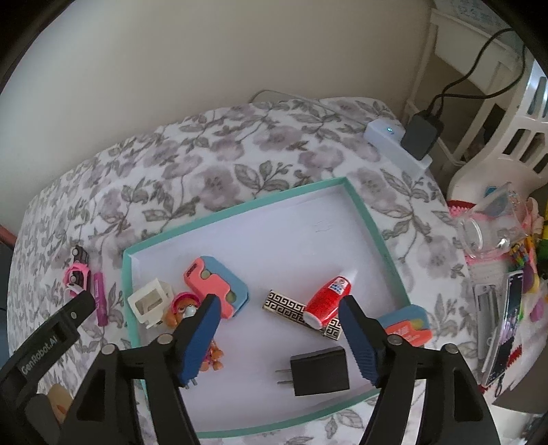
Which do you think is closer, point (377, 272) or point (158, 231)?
point (377, 272)

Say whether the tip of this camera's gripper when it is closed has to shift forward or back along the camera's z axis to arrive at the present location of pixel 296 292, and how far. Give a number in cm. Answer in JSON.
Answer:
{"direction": "forward", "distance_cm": 8.4}

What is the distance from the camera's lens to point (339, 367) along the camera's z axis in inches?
6.13

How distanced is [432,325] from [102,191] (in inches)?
22.53

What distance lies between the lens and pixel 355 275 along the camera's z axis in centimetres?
20.4

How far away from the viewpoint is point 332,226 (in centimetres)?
23.9

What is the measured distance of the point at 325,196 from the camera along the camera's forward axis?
0.825 feet

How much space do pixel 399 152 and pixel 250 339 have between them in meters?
0.32

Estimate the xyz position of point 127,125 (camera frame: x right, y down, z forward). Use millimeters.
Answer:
(-355, -275, 345)

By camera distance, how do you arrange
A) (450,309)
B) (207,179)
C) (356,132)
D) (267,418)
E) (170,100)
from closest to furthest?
(267,418) < (450,309) < (207,179) < (356,132) < (170,100)

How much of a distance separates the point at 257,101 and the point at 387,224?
1.167ft

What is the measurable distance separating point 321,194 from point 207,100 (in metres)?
0.33

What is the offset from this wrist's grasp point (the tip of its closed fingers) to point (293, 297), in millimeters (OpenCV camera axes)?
(15, 21, 82)

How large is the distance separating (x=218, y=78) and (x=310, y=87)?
0.19m

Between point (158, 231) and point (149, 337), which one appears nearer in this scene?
point (149, 337)

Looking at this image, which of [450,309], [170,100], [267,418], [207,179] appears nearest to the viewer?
[267,418]

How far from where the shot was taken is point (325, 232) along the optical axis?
9.29 inches

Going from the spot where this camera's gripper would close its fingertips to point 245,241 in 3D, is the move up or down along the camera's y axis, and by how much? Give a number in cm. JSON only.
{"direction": "up", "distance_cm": 3.6}

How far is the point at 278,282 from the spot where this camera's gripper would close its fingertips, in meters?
0.09

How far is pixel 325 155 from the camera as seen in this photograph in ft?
0.93

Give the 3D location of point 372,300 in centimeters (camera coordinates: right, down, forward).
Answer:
(10.1, 6.3, 20.4)

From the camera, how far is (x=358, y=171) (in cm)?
27.1

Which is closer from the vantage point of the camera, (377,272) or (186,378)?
(186,378)

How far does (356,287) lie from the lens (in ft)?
0.69

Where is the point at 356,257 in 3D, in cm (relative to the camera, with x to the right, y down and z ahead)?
(8.8, 1.8, 22.3)

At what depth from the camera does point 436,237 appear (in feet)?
0.75

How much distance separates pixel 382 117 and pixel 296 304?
0.38 m
